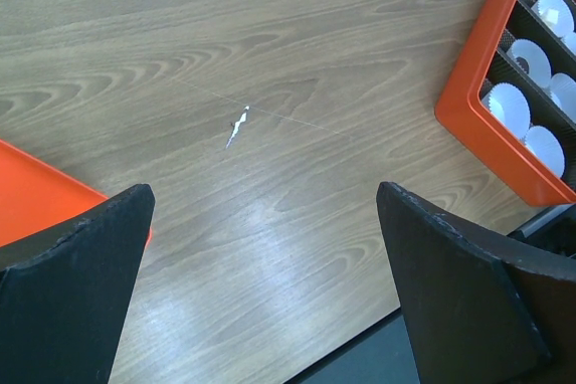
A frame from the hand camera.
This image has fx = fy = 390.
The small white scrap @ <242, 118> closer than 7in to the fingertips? no
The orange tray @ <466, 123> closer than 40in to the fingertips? yes
